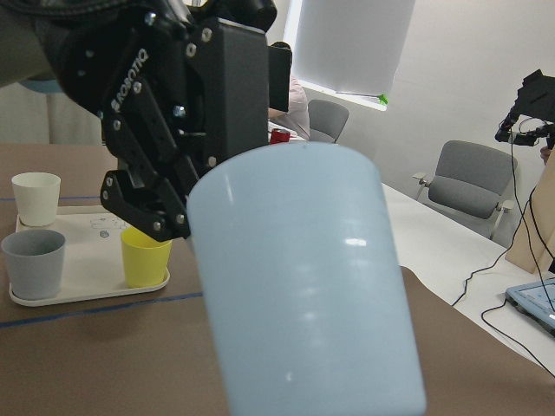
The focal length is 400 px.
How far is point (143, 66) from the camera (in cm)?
20.4
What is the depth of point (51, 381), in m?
0.45
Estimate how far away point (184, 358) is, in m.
0.52
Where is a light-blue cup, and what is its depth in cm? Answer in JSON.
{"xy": [309, 314], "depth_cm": 12.3}
